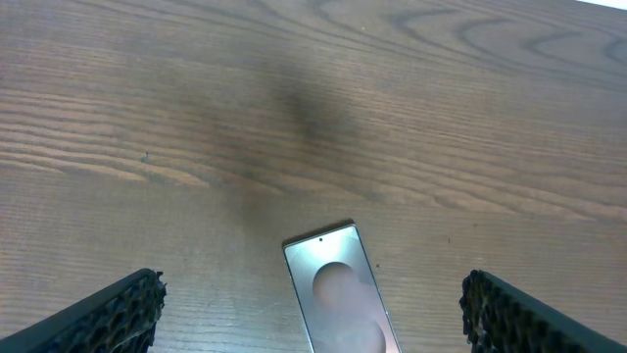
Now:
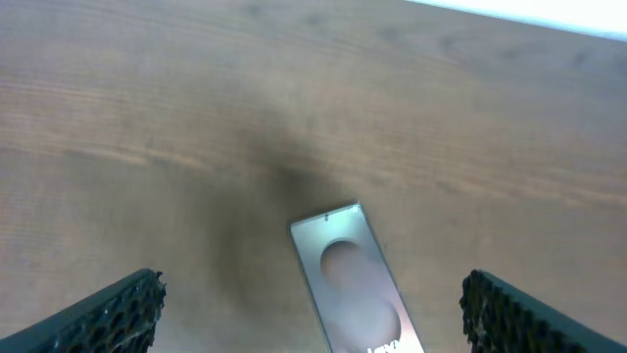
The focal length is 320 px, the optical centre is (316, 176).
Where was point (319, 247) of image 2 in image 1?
[313, 269]
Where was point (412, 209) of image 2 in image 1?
[408, 225]
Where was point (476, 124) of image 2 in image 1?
[485, 129]
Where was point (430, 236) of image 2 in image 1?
[423, 254]
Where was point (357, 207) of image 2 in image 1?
[352, 227]
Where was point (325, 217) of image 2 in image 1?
[320, 237]
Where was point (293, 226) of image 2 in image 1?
[287, 247]
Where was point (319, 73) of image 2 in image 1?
[321, 71]
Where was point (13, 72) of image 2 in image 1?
[0, 77]
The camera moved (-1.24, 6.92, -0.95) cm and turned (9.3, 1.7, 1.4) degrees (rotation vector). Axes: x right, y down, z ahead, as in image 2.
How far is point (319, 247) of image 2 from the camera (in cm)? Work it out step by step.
In image 1: (313, 269)
Lens distortion: small
Corrected for the turn = (313, 269) rotated by (-9.3, -1.7, -1.4) degrees = (306, 329)
Parallax in y = 329 - 247 = 82 px
Pixels from centre = 329 - 176 = 153 px
Depth = (focal length * move down - pixels from centre * move ahead) / parallax = (320 * 6.92 - 153 * (-0.95)) / 82 = (2214.4 - (-145.35)) / 82 = 2359.75 / 82 = 28.8 cm
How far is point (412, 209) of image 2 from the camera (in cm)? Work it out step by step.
In image 1: (408, 225)
Lens distortion: small
Corrected for the turn = (408, 225) rotated by (-9.3, -1.7, -1.4) degrees = (403, 277)
Parallax in y = 277 - 209 = 68 px
Pixels from centre = 277 - 176 = 101 px
Depth = (focal length * move down - pixels from centre * move ahead) / parallax = (320 * 6.92 - 101 * (-0.95)) / 68 = (2214.4 - (-95.95)) / 68 = 2310.35 / 68 = 34.0 cm
